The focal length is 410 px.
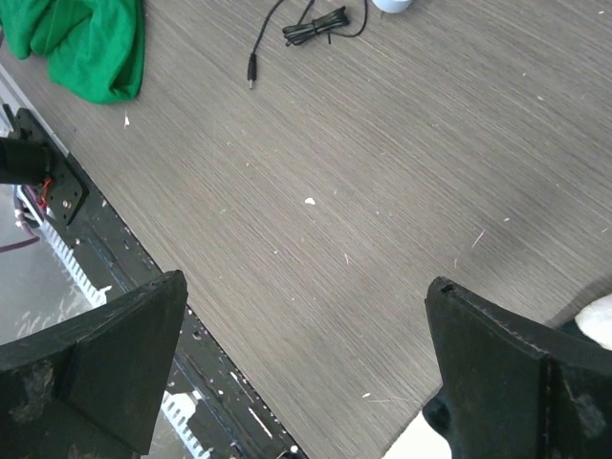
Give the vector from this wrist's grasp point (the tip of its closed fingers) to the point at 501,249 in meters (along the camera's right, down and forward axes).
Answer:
(0.151, -0.005, 0.164)

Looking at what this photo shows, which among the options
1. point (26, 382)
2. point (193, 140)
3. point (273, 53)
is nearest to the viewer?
point (26, 382)

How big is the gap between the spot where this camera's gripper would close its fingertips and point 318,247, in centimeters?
24.2

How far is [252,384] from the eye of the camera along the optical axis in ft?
1.422

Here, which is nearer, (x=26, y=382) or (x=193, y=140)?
(x=26, y=382)

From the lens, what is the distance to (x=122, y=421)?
0.101 meters

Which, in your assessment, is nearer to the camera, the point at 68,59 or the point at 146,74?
the point at 146,74

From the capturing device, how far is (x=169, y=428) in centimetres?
49.2

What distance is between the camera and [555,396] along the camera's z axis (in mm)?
71

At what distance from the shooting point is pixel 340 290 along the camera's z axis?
0.381m

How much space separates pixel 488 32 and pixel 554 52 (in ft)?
0.164

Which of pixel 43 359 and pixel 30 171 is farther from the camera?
pixel 30 171

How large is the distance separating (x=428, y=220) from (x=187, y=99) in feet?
0.983

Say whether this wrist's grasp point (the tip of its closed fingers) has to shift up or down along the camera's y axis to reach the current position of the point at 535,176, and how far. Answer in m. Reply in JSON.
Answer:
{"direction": "up", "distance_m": 0.059}

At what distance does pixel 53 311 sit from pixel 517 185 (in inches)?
24.46

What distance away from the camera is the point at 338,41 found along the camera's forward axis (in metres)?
0.375

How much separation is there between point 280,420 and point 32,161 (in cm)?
46.7

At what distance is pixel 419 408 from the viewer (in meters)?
0.348

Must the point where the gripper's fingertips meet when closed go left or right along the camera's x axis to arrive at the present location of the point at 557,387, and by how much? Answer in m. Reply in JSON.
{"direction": "right", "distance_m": 0.044}

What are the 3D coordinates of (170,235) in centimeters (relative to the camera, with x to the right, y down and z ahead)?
(-15.8, 0.7, 48.6)

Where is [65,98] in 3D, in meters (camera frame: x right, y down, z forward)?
(-0.335, -0.183, 0.579)

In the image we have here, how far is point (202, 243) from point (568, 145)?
14.01 inches

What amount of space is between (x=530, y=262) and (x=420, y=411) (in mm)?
151

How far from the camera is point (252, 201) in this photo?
1.402 ft

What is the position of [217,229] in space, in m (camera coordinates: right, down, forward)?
(-0.096, 0.001, 0.451)

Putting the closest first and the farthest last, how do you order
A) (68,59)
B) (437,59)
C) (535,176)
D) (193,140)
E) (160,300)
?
(160,300) < (535,176) < (437,59) < (193,140) < (68,59)

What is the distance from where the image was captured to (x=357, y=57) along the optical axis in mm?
367
